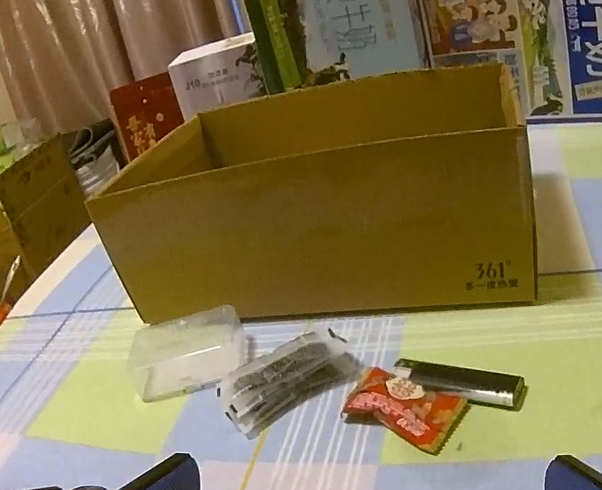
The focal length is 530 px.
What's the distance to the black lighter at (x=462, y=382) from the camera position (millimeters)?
289 mm.
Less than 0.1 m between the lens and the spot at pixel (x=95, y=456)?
No.
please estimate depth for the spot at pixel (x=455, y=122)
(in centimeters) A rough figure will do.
50 cm.
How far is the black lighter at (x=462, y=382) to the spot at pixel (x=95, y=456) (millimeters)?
255 mm.
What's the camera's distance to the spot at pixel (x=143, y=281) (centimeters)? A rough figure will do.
44 cm.
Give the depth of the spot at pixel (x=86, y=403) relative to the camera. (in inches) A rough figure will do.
15 in.
